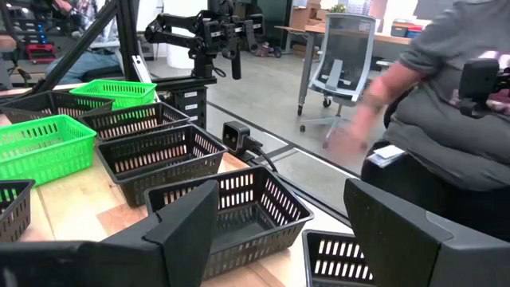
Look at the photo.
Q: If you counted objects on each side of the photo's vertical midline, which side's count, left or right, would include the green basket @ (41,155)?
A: left
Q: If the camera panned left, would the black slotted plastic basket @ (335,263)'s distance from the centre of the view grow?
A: yes
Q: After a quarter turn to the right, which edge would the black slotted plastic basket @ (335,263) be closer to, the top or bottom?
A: bottom
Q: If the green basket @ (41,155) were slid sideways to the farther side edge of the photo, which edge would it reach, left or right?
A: right
